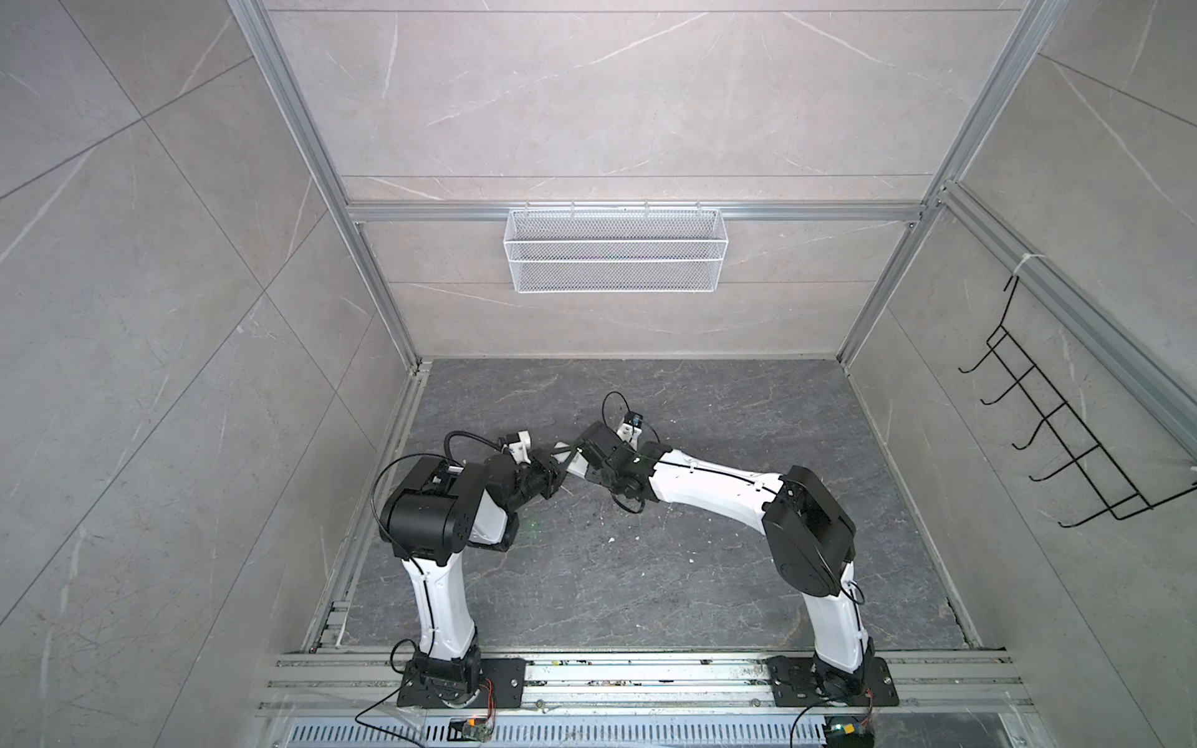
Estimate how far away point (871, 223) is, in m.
0.974
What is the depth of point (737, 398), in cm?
115.1
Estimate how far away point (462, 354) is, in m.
1.257
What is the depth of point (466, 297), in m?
1.111
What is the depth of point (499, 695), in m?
0.736
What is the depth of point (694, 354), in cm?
126.4
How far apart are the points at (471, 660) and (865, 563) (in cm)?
73.8
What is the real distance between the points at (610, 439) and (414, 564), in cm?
32.0
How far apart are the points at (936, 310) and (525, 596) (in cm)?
101.3
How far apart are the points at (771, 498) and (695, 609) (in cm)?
40.8
